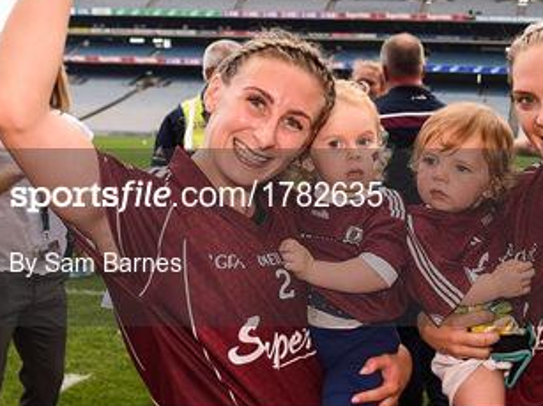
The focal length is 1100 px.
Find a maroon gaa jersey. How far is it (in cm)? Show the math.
Location: (363, 242)
Endpoints: (340, 207), (391, 320)
Size in pixels = √((391 − 340)² + (320 − 207)²) = 124 px
Real size ≈ 19.4 cm
Depth = focal length × real size / size in pixels = 1100 × 19.4 / 124 = 172.1 cm
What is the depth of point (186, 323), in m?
1.672
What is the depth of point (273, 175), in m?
1.683
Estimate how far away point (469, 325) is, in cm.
171.7
